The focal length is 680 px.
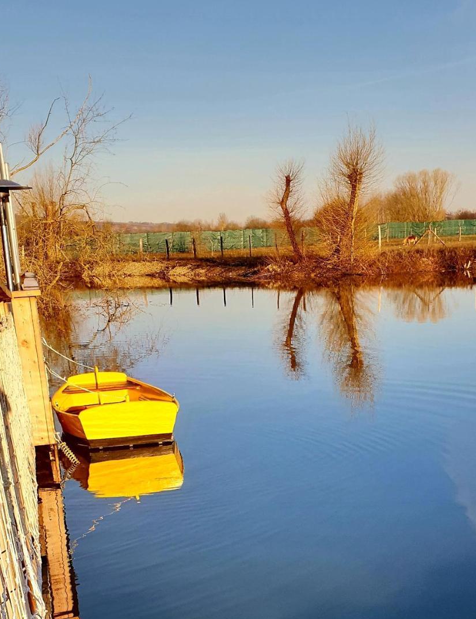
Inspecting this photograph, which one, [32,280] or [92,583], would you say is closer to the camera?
[92,583]

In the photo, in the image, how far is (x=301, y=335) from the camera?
17406mm

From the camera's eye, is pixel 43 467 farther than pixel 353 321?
No

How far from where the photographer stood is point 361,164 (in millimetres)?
32075

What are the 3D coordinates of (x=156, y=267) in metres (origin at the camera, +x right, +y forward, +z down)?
(-4.85, 40.54, -2.48)

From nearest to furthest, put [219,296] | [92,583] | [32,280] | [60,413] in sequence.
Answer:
1. [92,583]
2. [32,280]
3. [60,413]
4. [219,296]

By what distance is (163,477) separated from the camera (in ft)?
27.3

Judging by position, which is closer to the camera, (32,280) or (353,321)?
(32,280)

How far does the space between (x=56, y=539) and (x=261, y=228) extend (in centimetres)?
4697

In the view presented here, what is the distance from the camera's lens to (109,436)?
9.23m

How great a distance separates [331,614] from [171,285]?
3057 cm

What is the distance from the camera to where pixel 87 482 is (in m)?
8.40

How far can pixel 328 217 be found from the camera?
32.2 metres

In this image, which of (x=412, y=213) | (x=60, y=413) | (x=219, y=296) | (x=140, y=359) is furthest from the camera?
(x=412, y=213)

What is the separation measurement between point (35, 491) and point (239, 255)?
124ft

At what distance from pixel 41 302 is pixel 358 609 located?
19.3 m

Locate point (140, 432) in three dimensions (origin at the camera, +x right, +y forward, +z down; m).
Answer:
(-1.32, 9.24, 1.68)

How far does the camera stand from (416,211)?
46.4m

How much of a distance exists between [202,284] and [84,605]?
96.7ft

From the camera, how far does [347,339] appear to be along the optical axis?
16.5 meters

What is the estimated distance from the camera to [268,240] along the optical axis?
49.2 meters

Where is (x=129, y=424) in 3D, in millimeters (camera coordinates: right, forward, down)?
(-1472, 9212, 1555)

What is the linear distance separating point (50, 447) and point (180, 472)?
1.82 m
